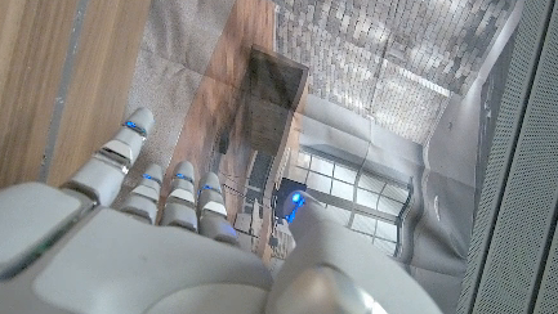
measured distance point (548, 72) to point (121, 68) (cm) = 168
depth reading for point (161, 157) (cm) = 48
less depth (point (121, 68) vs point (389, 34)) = point (121, 68)
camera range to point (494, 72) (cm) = 77
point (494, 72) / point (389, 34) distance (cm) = 30
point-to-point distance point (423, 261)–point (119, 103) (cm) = 71
